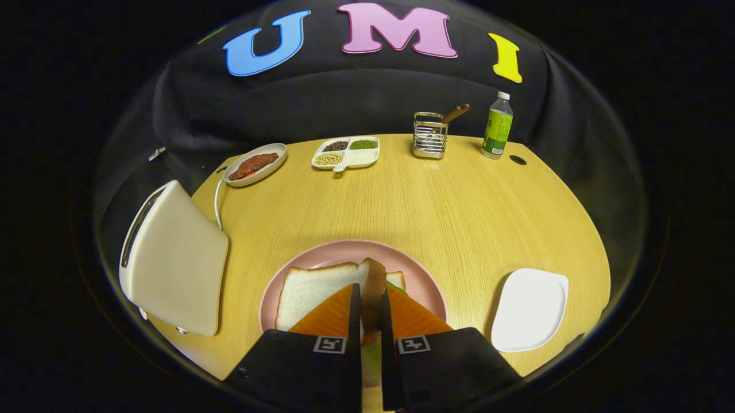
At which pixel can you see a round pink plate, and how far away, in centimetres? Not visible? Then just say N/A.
(344, 252), 23 cm

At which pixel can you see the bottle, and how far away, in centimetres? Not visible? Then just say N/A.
(498, 125), 32 cm

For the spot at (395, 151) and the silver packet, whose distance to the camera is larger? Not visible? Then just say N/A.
N/A

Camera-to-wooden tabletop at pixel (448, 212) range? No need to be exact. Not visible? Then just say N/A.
Roughly 29 cm.

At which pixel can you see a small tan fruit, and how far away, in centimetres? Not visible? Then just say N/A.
N/A

